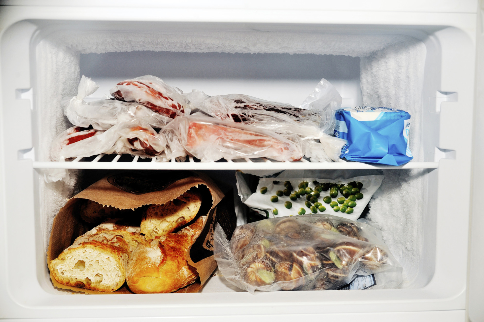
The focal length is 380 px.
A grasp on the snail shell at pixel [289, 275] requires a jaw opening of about 3 cm.
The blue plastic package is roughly 9 cm across.
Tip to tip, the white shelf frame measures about 44 cm.
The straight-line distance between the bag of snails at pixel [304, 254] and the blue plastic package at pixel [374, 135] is 16 cm.
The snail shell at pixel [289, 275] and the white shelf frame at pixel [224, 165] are 15 cm apart.
